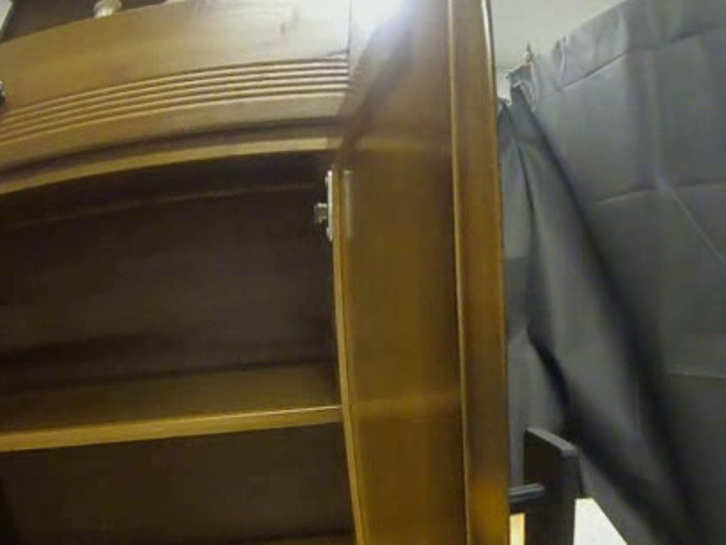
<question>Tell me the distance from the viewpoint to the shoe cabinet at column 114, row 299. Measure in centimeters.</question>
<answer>62.5 cm</answer>
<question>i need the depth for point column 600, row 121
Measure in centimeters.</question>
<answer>124.7 cm</answer>
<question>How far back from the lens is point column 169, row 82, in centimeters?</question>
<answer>37.1 cm</answer>
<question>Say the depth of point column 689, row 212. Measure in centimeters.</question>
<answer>94.0 cm</answer>
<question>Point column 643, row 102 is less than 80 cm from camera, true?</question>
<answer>no</answer>
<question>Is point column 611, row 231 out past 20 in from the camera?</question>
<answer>yes</answer>
